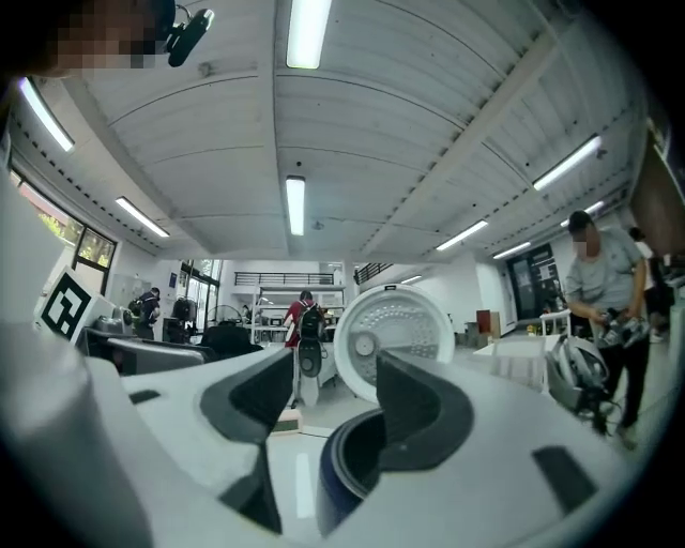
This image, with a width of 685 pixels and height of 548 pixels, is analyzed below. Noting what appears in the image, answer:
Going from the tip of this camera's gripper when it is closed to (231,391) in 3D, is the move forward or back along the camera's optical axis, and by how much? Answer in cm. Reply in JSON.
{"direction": "back", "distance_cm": 6.0}

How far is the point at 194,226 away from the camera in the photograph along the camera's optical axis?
98.43 inches

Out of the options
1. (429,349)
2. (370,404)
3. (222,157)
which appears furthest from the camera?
(370,404)

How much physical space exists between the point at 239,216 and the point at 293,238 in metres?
1.190

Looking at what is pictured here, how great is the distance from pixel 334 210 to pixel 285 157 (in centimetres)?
117.6

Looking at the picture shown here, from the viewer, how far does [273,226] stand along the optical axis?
286.2 centimetres

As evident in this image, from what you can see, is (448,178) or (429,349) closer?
(429,349)

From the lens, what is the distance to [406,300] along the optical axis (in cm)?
34.8

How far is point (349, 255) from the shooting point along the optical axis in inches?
163.05

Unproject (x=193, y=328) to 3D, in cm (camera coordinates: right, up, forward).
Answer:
(-456.1, -177.3, 415.2)

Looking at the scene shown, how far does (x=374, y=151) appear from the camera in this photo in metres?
1.533

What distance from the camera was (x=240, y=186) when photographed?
1.848 meters

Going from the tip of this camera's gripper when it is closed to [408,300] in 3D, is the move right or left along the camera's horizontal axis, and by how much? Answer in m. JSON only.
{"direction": "right", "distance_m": 0.179}

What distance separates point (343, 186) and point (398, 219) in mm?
1173

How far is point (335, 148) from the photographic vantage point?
4.894 feet

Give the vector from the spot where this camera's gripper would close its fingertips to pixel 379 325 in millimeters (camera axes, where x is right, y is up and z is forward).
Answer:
(110, -63, 237)

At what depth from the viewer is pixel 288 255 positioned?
150.29 inches

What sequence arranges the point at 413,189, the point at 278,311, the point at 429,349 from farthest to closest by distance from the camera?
1. the point at 278,311
2. the point at 413,189
3. the point at 429,349

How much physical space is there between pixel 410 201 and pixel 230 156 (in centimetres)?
249.5

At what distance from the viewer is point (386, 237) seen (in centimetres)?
322.5

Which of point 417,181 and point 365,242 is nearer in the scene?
point 417,181

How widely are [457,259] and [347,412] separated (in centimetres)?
502.5

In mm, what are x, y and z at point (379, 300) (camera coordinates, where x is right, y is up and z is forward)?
(105, -60, 357)

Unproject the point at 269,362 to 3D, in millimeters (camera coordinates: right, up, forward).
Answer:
(-33, -45, 74)

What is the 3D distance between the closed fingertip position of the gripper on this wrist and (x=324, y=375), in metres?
2.535

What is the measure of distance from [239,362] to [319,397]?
8.639ft

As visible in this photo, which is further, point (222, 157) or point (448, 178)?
point (448, 178)
